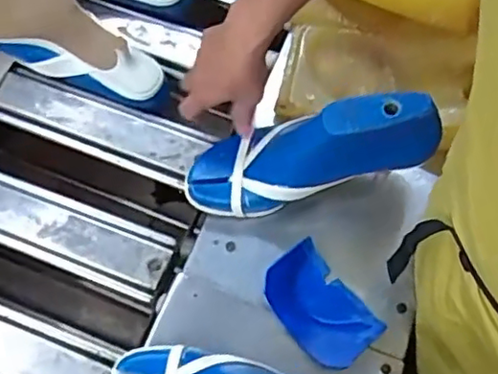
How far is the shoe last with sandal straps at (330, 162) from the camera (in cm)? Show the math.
Endpoints: (184, 195), (439, 113)
Actual size ≈ 26.9 cm
Apparent size = √((439 − 184)² + (195 − 113)²) = 268 px
Focal length ≈ 630 px
Distance from the camera = focal length × actual size / apparent size = 630 × 26.9 / 268 = 63.2 cm
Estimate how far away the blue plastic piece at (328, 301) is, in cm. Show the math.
Endpoints: (276, 260), (360, 355)
Actual size ≈ 12.7 cm
Apparent size = √((360 − 276)² + (355 − 260)²) = 127 px
Distance from the camera = focal length × actual size / apparent size = 630 × 12.7 / 127 = 63.0 cm
